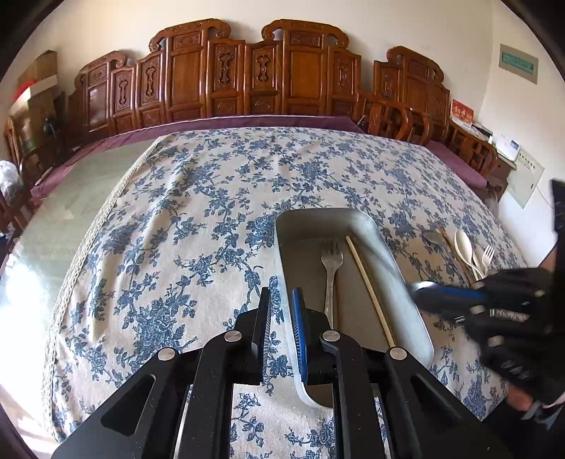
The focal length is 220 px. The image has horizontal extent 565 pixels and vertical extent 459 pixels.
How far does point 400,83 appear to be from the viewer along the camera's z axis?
1003 mm

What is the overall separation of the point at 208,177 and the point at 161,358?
14.95 inches

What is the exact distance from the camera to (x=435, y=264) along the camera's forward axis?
0.276m

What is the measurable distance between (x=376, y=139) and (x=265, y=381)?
73.8cm

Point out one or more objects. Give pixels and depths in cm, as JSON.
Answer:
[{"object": "metal spoon", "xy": [422, 285], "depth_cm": 13.0}, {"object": "tray", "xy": [300, 226], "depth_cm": 26.7}]

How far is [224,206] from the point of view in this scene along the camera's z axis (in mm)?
333

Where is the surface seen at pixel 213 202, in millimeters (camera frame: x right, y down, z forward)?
(-112, -62, 339)

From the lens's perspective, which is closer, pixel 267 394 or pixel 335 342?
pixel 335 342

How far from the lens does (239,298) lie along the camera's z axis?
22.8 centimetres

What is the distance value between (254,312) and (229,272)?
0.158 metres

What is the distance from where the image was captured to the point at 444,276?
0.259 metres

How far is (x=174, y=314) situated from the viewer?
0.677ft

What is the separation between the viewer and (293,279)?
24.8 cm

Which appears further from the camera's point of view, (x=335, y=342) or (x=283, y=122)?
(x=283, y=122)

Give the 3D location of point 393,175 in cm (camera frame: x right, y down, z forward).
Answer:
(26.7, -15.5, 45.5)

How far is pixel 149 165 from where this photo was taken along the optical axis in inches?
16.80

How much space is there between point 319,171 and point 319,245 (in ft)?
0.687

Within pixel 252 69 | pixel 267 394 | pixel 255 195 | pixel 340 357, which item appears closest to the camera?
pixel 340 357
